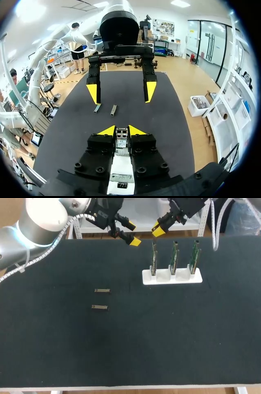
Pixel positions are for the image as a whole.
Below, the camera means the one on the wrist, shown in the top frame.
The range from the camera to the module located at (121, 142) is 0.1 metres.
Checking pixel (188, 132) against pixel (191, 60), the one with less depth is pixel (188, 132).
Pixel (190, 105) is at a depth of 1.1 metres.
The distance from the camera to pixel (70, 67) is 2.7 metres.
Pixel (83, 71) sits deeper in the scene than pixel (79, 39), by 2.2 metres.
